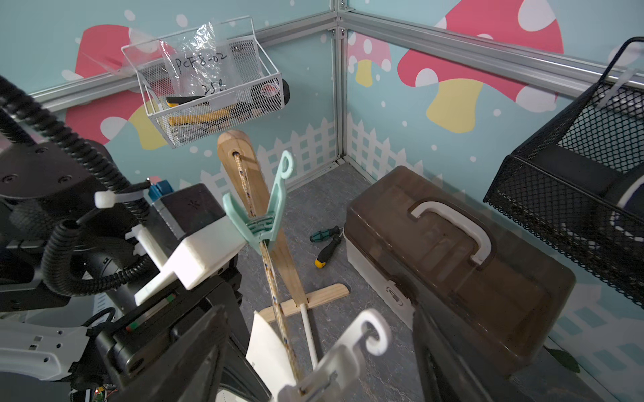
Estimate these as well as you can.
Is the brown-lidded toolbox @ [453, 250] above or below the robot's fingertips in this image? Above
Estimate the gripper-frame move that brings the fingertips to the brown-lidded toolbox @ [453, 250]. 21.6 centimeters to the right / 14.7 centimeters down / 22.4 centimeters forward
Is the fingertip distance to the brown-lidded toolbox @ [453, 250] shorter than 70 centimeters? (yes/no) Yes
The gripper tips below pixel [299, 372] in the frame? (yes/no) No
